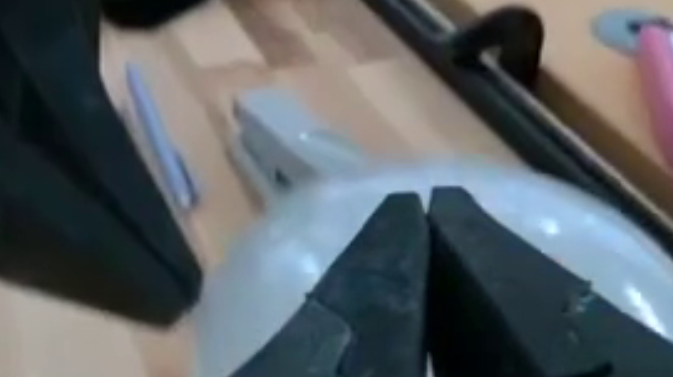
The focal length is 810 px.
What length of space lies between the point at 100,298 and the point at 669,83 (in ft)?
1.38

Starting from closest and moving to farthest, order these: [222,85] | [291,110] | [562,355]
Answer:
1. [562,355]
2. [291,110]
3. [222,85]

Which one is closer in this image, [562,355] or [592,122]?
[562,355]

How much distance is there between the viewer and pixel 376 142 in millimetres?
450

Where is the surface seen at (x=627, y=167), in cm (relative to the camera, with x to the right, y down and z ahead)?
(17.0, -1.3, 47.6)

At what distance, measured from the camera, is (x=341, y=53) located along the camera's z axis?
0.52 meters

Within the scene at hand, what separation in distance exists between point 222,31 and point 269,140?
16.5 centimetres

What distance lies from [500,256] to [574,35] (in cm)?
52.0

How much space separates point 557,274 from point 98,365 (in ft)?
0.93

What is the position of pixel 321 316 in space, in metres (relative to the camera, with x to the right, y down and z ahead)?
(-0.001, 0.011, 0.072)

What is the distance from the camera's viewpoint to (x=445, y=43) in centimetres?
49.0

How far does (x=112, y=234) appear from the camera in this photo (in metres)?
0.14

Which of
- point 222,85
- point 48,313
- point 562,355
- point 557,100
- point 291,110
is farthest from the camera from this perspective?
point 557,100

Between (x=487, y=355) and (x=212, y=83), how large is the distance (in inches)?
16.75

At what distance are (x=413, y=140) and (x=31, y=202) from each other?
1.087ft

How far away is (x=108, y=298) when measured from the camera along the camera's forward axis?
5.69 inches

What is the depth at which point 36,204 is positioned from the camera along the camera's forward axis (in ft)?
0.46

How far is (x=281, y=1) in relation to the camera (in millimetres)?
565

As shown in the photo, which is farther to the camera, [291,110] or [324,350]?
[291,110]

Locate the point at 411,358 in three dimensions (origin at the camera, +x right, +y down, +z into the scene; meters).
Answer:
(0.006, 0.013, 0.066)

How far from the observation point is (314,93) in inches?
18.95

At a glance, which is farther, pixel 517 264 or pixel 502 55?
pixel 502 55

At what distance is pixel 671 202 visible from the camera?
17.60 inches
